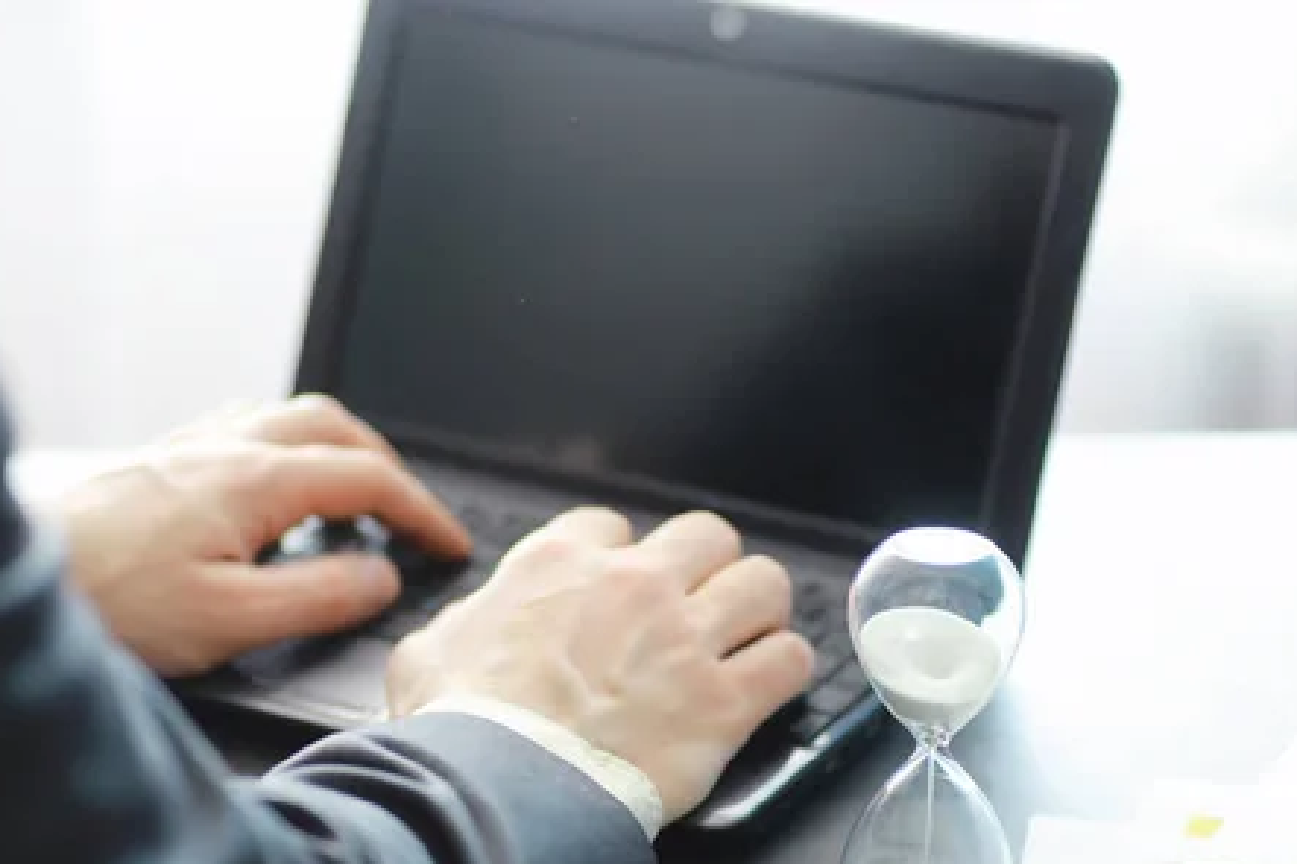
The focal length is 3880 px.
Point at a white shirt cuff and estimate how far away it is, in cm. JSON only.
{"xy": [569, 754], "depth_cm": 120.8}
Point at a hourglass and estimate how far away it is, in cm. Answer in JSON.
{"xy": [929, 798], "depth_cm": 122.6}
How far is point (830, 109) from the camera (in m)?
1.479
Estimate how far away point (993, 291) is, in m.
1.445
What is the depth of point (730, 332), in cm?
151.0
